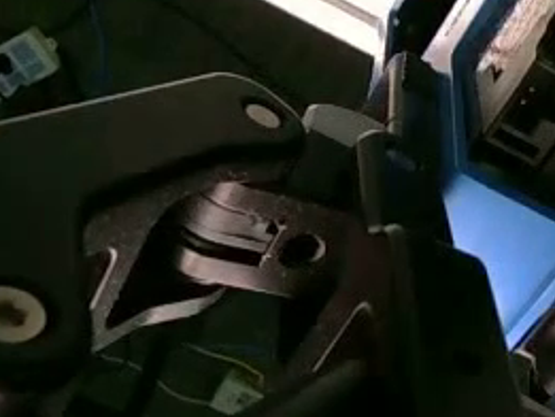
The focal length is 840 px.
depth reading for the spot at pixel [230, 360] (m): 1.69
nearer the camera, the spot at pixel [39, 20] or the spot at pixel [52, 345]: spot at pixel [52, 345]
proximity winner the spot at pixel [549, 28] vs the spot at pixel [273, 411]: spot at pixel [273, 411]
